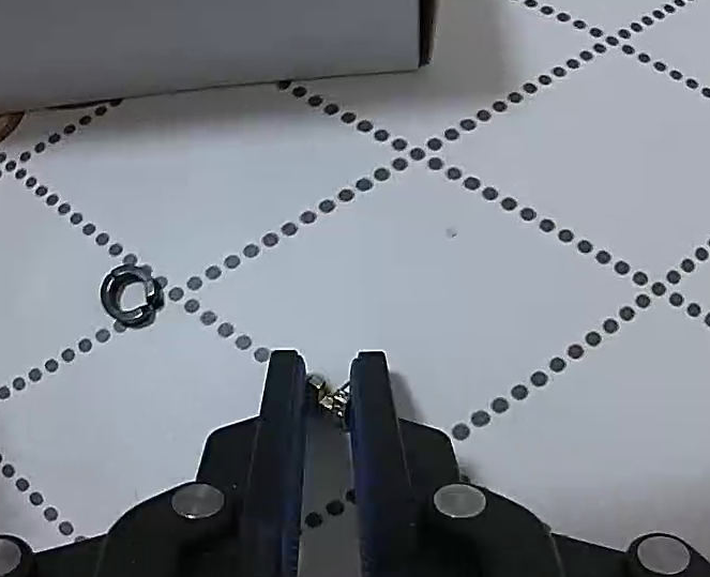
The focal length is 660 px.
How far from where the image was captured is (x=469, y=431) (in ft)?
0.425

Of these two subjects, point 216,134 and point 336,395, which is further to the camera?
point 216,134

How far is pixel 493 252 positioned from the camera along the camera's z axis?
5.56 inches

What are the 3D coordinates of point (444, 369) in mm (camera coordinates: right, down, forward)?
(18, 17, 134)

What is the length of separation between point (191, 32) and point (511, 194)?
8.1cm

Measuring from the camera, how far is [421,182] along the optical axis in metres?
0.148

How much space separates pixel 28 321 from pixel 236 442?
7.4 centimetres

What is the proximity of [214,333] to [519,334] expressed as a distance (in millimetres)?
64

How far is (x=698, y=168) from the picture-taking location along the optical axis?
0.469ft

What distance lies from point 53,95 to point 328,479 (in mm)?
119

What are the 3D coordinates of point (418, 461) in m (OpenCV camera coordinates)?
(0.010, 0.026, 0.097)

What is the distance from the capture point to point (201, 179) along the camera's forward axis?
15.2 cm

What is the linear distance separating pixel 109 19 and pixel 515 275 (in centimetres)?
10.6

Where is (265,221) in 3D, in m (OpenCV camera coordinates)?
(-0.020, -0.015, 0.147)

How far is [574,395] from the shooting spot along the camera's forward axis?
0.426ft

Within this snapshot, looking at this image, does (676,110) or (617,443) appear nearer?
(617,443)

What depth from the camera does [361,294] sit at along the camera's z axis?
14.0 centimetres

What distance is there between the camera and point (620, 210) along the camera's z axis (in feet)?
0.465

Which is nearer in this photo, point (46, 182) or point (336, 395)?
point (336, 395)

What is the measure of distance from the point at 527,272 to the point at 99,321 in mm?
96

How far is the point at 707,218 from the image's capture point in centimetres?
13.9
